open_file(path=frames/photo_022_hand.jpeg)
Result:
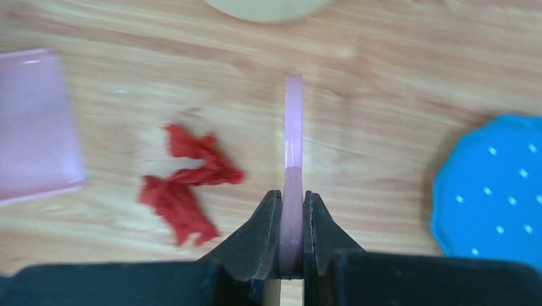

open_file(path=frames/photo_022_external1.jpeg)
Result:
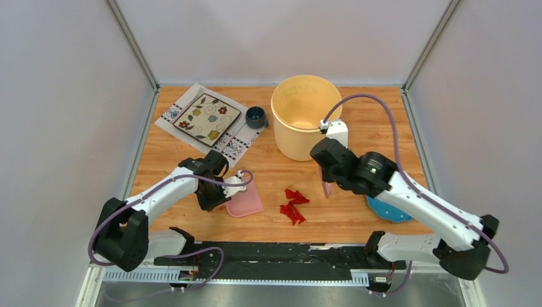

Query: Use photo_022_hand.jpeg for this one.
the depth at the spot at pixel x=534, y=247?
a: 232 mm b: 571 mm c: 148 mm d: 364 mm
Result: d
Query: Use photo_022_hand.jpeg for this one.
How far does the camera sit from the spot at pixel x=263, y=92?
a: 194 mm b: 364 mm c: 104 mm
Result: b
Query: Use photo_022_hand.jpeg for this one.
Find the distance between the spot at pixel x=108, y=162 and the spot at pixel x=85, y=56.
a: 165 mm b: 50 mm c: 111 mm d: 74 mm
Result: c
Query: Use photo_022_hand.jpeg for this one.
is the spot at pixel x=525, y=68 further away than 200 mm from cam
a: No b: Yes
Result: b
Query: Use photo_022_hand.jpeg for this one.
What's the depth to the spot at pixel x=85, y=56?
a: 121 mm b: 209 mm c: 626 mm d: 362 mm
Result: d
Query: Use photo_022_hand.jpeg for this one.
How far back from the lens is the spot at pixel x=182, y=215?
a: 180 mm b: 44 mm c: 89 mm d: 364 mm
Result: d
